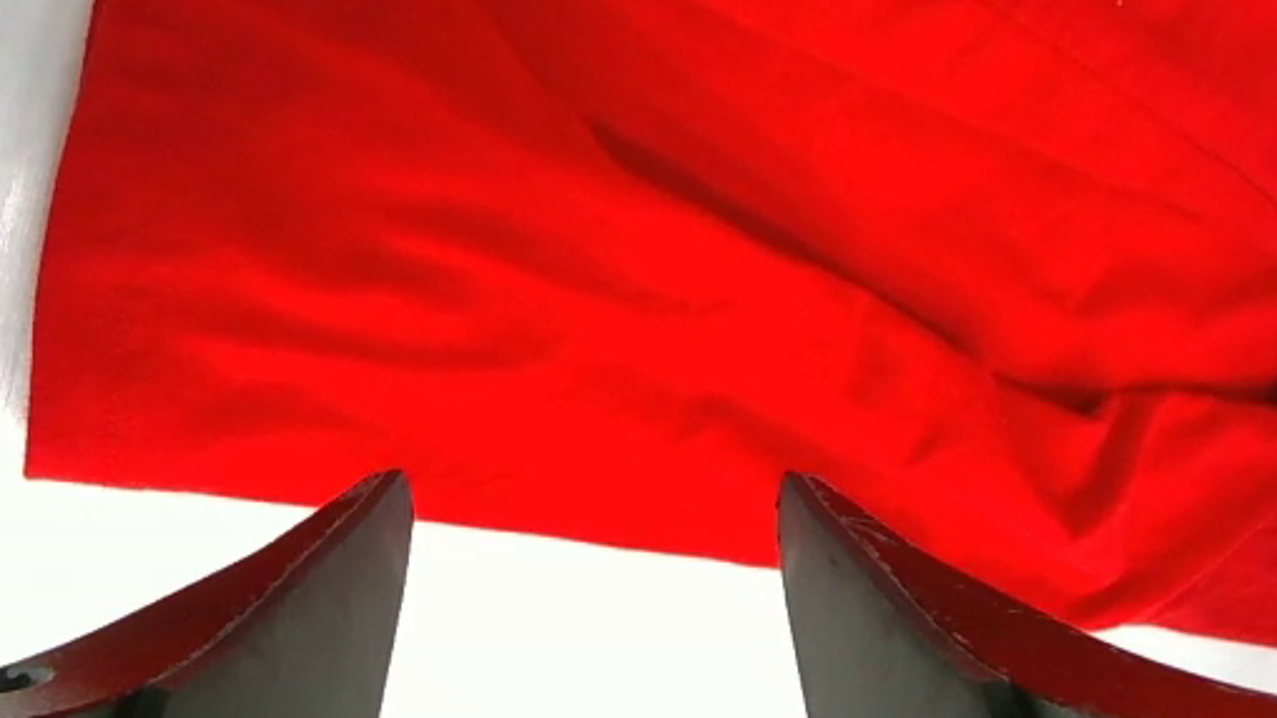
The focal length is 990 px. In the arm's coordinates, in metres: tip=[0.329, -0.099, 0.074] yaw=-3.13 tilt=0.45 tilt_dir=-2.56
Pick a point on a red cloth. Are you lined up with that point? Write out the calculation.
Red cloth: at (613, 146)
Spot straight below the gripper: (489, 309)
Gap right in the image ~ 0.027 m
Gap up in the image ~ 0.028 m
Image right, in the arm's axes = (cos(yaw), sin(yaw)) = (cos(-3.13), sin(-3.13)) = (-1.000, -0.012)
Image up, in the arm's axes = (-sin(yaw), cos(yaw)) = (0.012, -1.000)
Move = gap right * image right + gap up * image up = 0.027 * (-1.000, -0.012) + 0.028 * (0.012, -1.000) = (-0.027, -0.028) m
Target = tip + move = (0.329, -0.099) + (-0.027, -0.028) = (0.302, -0.127) m
Distance to move = sqrt((-0.027)**2 + (-0.028)**2) = 0.039 m
Lined up (within 0.02 m)? 0.039 >= 0.02, so no
